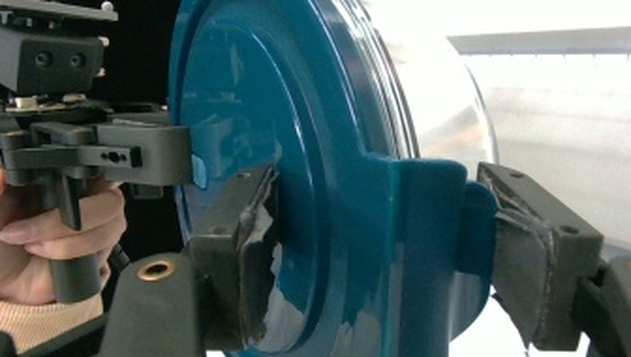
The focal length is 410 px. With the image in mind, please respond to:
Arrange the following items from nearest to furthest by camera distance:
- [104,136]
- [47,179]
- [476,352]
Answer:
[104,136], [47,179], [476,352]

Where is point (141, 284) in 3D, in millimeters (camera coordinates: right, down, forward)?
(-26, 16, 64)

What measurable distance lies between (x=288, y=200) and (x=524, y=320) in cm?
5.7

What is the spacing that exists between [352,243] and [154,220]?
1349mm

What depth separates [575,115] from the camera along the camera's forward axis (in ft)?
1.085

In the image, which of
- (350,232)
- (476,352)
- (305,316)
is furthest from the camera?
(476,352)

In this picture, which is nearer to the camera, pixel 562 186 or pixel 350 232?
pixel 350 232

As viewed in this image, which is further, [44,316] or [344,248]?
[44,316]

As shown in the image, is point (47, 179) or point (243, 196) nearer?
point (243, 196)

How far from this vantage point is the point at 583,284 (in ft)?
0.213

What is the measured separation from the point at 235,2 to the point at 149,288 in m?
0.091

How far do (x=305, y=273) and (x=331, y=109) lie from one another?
0.040 meters

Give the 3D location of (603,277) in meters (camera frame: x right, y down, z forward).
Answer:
(0.050, 0.017, 0.068)

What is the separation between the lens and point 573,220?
6.9 cm

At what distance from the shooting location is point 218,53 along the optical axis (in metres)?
0.142

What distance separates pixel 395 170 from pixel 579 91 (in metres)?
0.357

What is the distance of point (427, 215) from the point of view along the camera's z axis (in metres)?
0.070

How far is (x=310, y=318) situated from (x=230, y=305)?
1.34 inches

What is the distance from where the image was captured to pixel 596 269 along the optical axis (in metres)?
0.066

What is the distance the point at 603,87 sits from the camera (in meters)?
0.327

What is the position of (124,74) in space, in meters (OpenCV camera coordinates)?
(-0.494, -0.271, 1.083)

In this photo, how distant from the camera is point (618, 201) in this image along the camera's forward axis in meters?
0.276

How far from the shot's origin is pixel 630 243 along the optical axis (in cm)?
25.9
